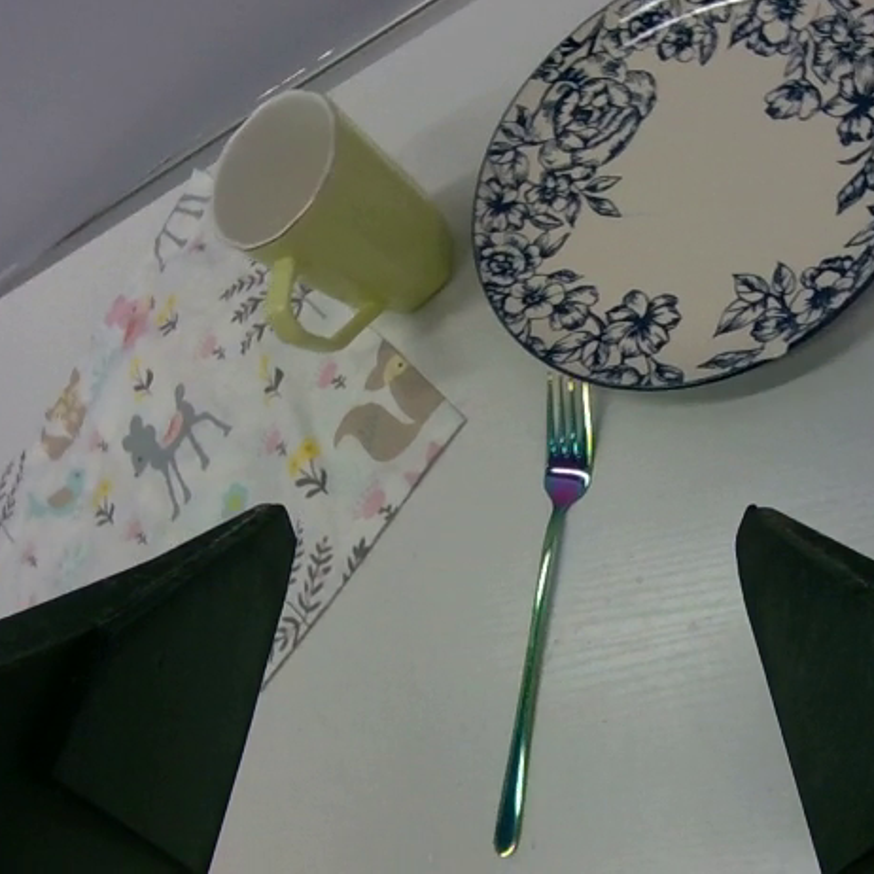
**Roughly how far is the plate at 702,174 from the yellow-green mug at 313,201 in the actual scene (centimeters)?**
around 17.6 cm

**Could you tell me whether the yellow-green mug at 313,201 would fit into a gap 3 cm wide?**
no

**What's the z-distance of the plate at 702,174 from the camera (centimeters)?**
around 34.2 cm

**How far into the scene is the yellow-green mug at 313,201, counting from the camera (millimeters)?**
around 320 mm

